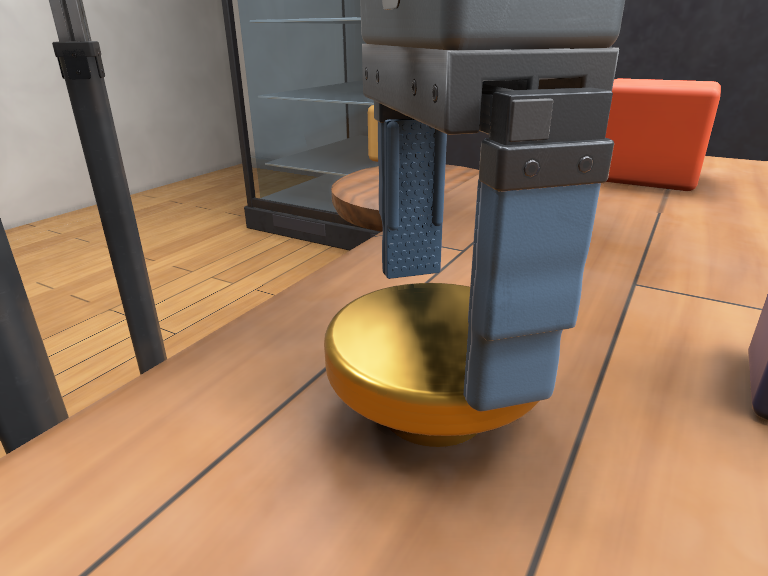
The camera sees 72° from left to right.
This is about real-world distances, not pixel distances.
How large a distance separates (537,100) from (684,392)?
0.599 feet

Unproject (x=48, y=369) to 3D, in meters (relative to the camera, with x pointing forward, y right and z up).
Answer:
(0.506, -0.323, -0.078)

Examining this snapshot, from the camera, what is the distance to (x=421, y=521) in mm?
180

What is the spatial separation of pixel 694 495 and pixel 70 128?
3.75 metres

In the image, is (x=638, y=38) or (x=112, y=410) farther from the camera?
(x=638, y=38)

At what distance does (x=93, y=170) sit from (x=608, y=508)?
3.063ft

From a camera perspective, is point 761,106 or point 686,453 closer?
point 686,453

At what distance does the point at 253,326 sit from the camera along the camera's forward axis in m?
0.30

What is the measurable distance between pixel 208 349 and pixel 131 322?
82.5 cm

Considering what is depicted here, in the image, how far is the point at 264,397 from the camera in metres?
0.24

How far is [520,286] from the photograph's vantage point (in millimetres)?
145

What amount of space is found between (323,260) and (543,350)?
7.950 feet

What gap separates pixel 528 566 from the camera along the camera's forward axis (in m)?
0.17

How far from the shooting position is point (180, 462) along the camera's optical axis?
0.675ft

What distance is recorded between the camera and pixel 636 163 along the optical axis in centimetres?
54.7

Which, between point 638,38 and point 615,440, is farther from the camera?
point 638,38

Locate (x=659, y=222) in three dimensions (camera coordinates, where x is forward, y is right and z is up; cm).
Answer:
(45.5, 23.8, 5.7)

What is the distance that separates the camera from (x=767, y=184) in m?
0.56

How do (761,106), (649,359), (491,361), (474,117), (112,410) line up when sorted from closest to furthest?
1. (474,117)
2. (491,361)
3. (112,410)
4. (649,359)
5. (761,106)

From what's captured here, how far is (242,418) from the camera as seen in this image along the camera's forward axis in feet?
0.75

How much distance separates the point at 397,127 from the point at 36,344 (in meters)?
0.44

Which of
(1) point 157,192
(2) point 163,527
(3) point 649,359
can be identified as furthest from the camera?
(1) point 157,192

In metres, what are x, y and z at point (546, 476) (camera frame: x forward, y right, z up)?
(0.198, 0.061, -0.071)
